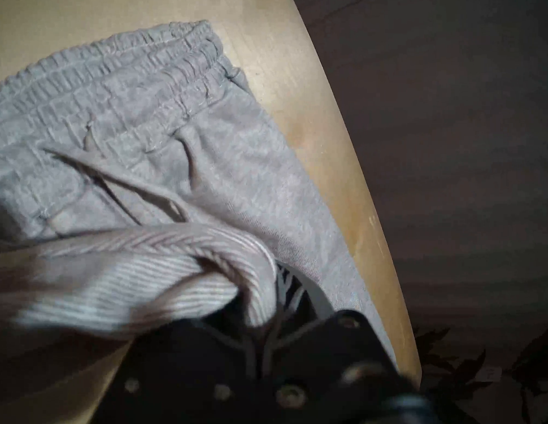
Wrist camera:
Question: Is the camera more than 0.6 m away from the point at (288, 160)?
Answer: No.

